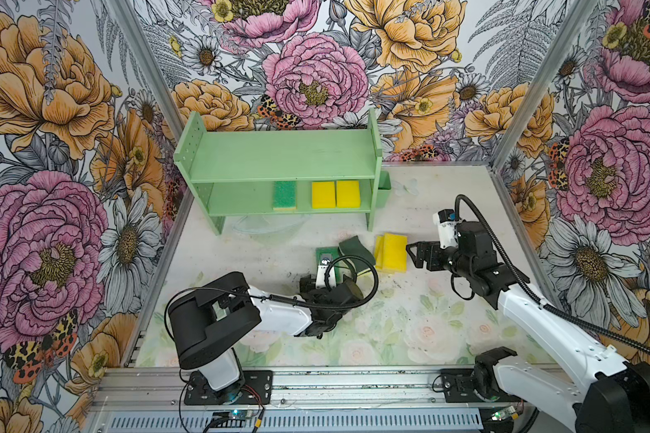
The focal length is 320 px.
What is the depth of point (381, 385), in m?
0.765
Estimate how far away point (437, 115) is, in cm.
111.7
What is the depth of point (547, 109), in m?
1.002
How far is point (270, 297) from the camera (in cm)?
53.7
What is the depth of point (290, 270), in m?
0.954
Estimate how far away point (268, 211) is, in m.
0.941
